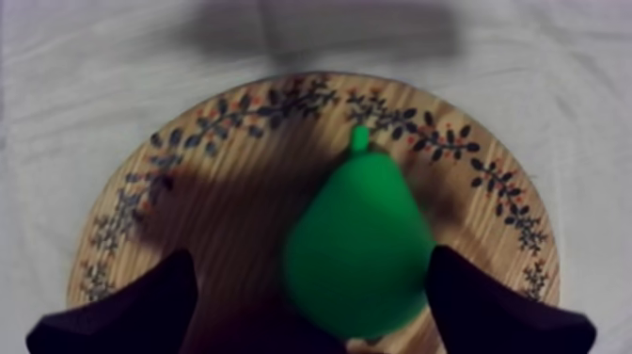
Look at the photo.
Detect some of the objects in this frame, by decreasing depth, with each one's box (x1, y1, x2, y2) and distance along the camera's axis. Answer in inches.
- round wooden plate: [68, 73, 559, 354]; 6.7 in
- green pear: [283, 126, 435, 339]; 5.5 in

